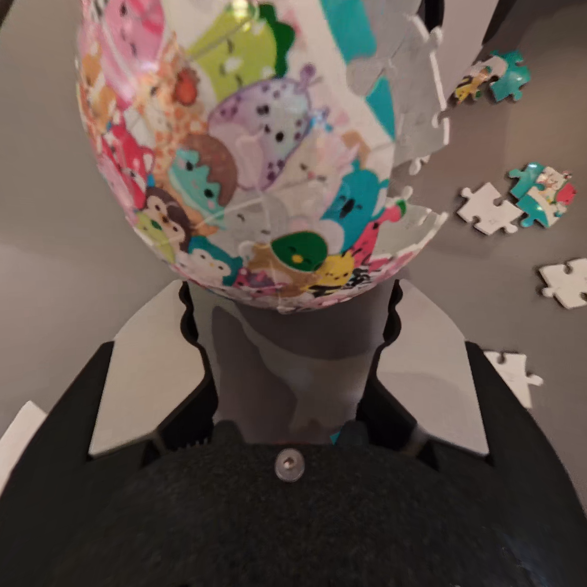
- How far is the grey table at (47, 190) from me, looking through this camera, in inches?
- 7.3 in.
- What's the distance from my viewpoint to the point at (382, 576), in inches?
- 1.4 in.
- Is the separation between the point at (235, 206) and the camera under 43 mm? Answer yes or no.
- No.
